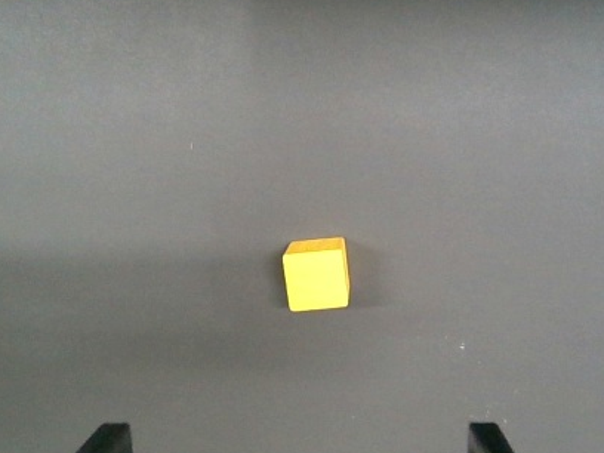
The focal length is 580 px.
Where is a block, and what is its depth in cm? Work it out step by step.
Position in the image: (314, 264)
Opposite edges: (284, 277), (349, 271)
Size in the image = √((349 - 284)² + (277 - 271)²) = 65 px
Real size ≈ 5.5 cm
Depth = focal length × real size / size in the image = 580 × 5.5 / 65 = 49.1 cm
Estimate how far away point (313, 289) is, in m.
0.482
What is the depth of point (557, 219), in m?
0.510
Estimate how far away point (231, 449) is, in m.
0.577
